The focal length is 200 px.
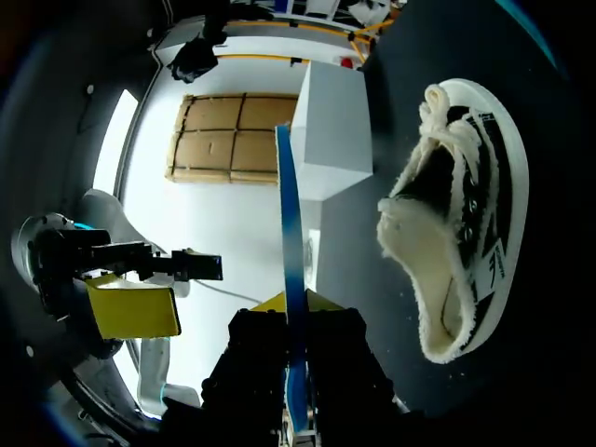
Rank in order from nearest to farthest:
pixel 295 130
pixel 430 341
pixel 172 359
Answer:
pixel 430 341 → pixel 295 130 → pixel 172 359

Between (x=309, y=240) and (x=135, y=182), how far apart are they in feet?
5.786

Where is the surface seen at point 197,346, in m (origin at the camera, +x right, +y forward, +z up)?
(-0.936, 1.388, -1.186)

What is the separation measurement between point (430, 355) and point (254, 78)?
2.156 metres

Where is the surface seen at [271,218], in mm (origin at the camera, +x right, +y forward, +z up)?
(-208, 1549, 16)

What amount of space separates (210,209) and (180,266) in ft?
4.888

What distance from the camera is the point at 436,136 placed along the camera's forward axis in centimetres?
10.1

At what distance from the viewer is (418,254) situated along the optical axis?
13.9 centimetres

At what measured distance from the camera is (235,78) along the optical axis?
1536 mm

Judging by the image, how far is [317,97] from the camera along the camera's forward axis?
353 mm

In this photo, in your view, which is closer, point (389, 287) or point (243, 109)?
point (389, 287)

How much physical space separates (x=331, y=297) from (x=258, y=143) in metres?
1.260

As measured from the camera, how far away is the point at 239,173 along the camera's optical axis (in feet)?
4.607

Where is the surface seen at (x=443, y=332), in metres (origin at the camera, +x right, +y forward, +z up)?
(0.134, 0.121, -0.103)

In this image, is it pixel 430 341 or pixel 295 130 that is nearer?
pixel 430 341

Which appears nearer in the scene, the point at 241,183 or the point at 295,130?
the point at 295,130

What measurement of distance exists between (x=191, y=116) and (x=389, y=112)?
5.617 ft

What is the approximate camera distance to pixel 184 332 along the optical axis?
4.542 ft

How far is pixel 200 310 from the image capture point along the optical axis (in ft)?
4.658

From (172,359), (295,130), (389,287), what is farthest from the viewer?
(172,359)

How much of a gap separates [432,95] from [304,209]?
1.480 meters

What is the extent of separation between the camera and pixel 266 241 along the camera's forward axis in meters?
1.540

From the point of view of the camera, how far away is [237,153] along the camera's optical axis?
4.598 feet
